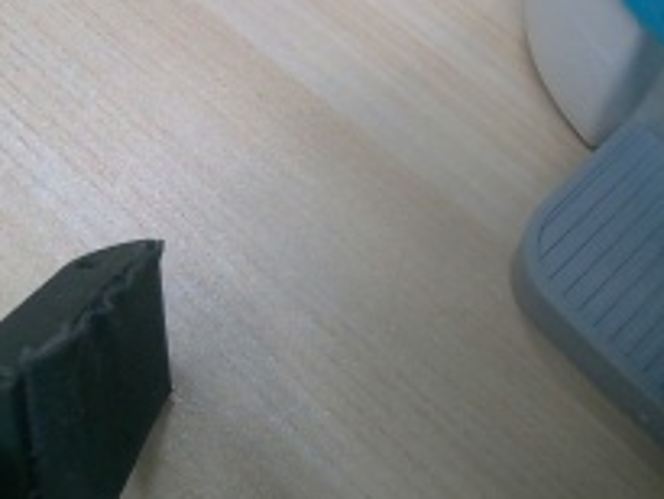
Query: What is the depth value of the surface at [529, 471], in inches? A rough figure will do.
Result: About 4 in
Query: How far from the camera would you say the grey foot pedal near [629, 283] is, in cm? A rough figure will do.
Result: About 11 cm
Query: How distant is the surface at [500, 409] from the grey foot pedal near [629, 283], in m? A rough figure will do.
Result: About 0.03 m
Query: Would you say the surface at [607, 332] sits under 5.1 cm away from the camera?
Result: No
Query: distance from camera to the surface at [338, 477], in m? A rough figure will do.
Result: About 0.10 m
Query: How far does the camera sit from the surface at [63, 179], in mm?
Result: About 124 mm
